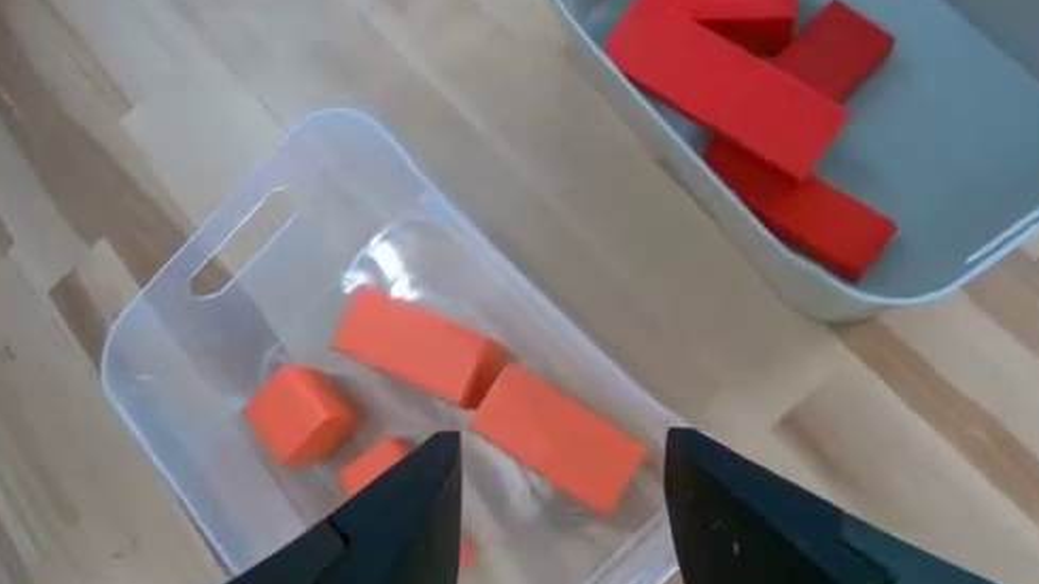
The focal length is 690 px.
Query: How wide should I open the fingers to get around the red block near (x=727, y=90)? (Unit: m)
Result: Just about 0.031 m.
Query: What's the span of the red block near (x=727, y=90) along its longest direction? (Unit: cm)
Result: Best guess, 9.1 cm.
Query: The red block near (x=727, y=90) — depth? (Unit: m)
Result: About 0.256 m.
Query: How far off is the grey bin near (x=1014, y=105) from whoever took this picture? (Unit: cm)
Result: Roughly 26.8 cm.
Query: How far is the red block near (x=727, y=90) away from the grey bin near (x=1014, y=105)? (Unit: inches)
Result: Straight line: 4.6 in.
